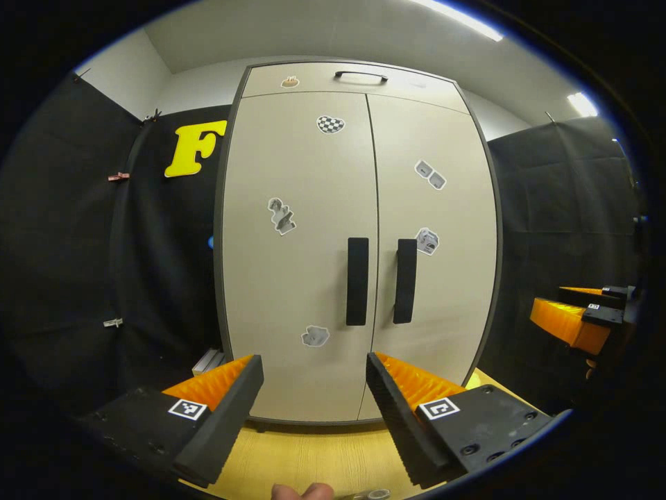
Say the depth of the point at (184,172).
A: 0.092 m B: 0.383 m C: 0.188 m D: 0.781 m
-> D
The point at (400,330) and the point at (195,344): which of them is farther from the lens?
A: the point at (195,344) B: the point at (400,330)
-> A
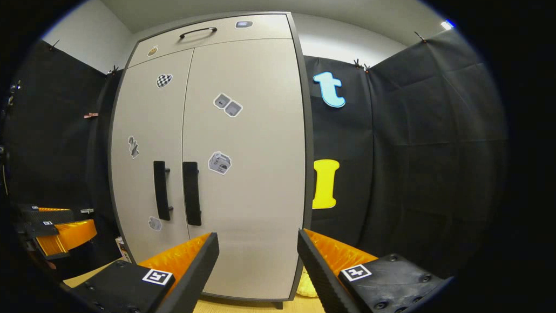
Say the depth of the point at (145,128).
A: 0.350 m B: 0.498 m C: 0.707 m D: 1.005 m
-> A
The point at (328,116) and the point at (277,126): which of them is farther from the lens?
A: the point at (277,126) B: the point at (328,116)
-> B
